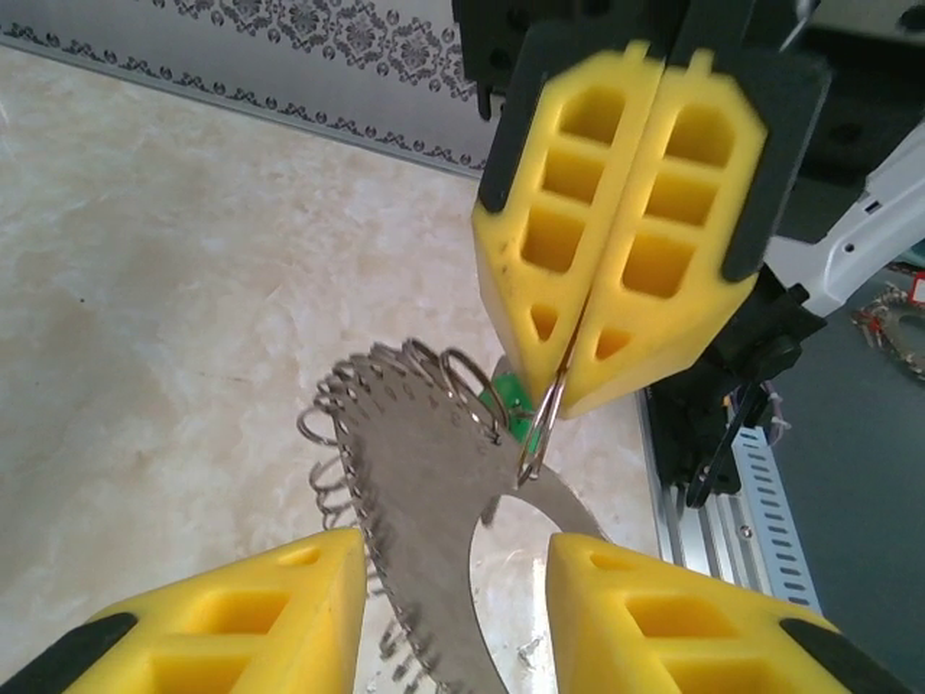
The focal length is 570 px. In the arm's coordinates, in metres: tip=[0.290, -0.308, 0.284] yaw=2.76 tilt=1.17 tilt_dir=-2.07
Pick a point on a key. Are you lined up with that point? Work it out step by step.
Key: at (506, 401)
Going straight down, the gripper lands: below the picture
Gap right in the picture ≈ 0.008 m
Gap up in the picture ≈ 0.030 m
Picture right, in the arm's axes = (cos(yaw), sin(yaw)) = (cos(2.76), sin(2.76)) = (-0.928, 0.372)
Picture up, in the arm's axes = (-sin(yaw), cos(yaw)) = (-0.372, -0.928)
Move = gap right * picture right + gap up * picture up = 0.008 * (-0.928, 0.372) + 0.030 * (-0.372, -0.928) = (-0.019, -0.025) m
Target = tip + move = (0.290, -0.308) + (-0.019, -0.025) = (0.271, -0.333) m
Length of the move = sqrt((-0.019)^2 + (-0.025)^2) = 0.031 m
Lined up (within 0.02 m)? 0.031 >= 0.02, so no
